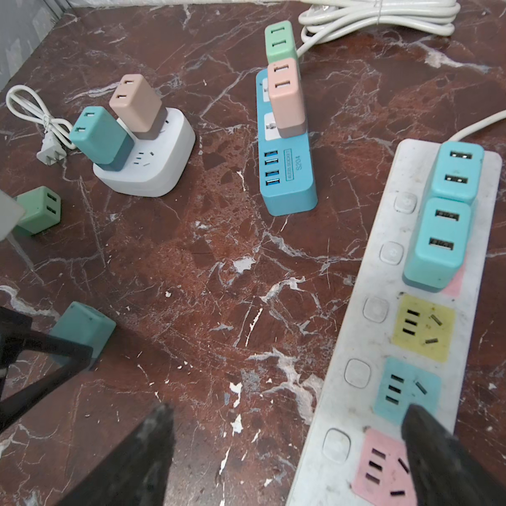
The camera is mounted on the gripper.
A card covers exactly one half of the image, right or left. Which half must it be if the long white power strip is showing?
left
Reading the image from its right edge, does the small white socket block at (153, 171) come later than the long white power strip?
yes
To push the green plug closer to the small white socket block at (153, 171), which way in the camera image should the gripper shove it, left or right?
right
Which of the long white power strip or the small white socket block at (153, 171) could the wrist camera touch with a longer straight move?
the small white socket block
Is the sign of range_to(the long white power strip) minus range_to(the green plug) negative or positive?
negative
Pushing it away from the image centre, which direction does the green plug go: left or right?
left
